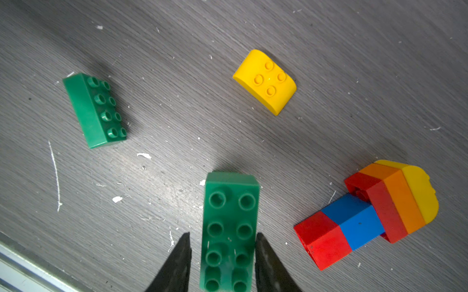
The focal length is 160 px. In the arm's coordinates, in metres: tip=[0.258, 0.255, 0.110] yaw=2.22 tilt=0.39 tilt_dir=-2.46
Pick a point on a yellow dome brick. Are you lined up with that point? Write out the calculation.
Yellow dome brick: at (264, 81)
Spot straight below the gripper: (227, 240)
Gap right in the picture ≈ 0.035 m
Gap up in the picture ≈ 0.105 m
Picture right, in the arm's axes = (cos(yaw), sin(yaw)) = (cos(2.22), sin(2.22)) = (-0.605, 0.797)
Picture up, in the arm's axes = (-sin(yaw), cos(yaw)) = (-0.797, -0.605)
Move = gap right * picture right + gap up * picture up = 0.035 * (-0.605, 0.797) + 0.105 * (-0.797, -0.605) = (-0.105, -0.036) m
Target = tip + move = (0.258, 0.255) + (-0.105, -0.036) = (0.153, 0.219) m
Distance to move = sqrt((-0.105)^2 + (-0.036)^2) = 0.111 m
Lined up (within 0.02 m)? 0.111 >= 0.02, so no
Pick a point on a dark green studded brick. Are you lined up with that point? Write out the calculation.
Dark green studded brick: at (230, 222)
Spot straight below the gripper: (227, 240)
Gap right in the picture ≈ 0.002 m
Gap up in the picture ≈ 0.014 m
Picture right, in the arm's axes = (cos(yaw), sin(yaw)) = (cos(2.22), sin(2.22)) = (-0.605, 0.797)
Picture up, in the arm's axes = (-sin(yaw), cos(yaw)) = (-0.797, -0.605)
Move = gap right * picture right + gap up * picture up = 0.002 * (-0.605, 0.797) + 0.014 * (-0.797, -0.605) = (-0.012, -0.007) m
Target = tip + move = (0.258, 0.255) + (-0.012, -0.007) = (0.246, 0.248) m
Distance to move = sqrt((-0.012)^2 + (-0.007)^2) = 0.014 m
Lined up (within 0.02 m)? 0.014 < 0.02, so yes
